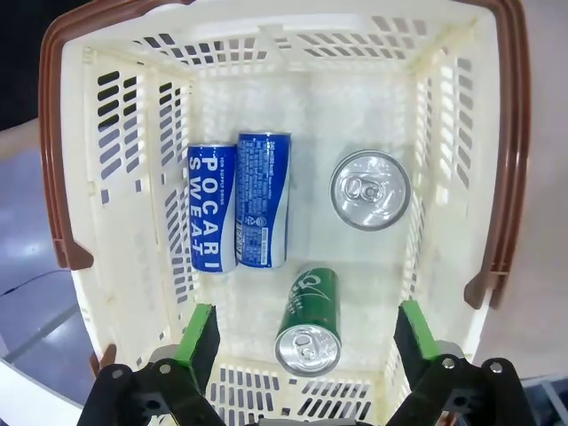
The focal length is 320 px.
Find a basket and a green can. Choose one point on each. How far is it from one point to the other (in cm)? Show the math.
Basket: pixel (284, 53), depth ≈ 24.0 cm
Green can: pixel (311, 319), depth ≈ 24.2 cm
Gap in the image plane ≈ 21.5 cm
Depth gap = 24.2 - 24.0 = 0.2 cm
Straight-line distance = sqrt(gap in the image plane^2 + depth gap^2) = sqrt(21.5^2 + 0.2^2) = 21.5 cm
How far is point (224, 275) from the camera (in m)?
0.376
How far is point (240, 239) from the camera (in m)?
0.305
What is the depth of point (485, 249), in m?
0.128
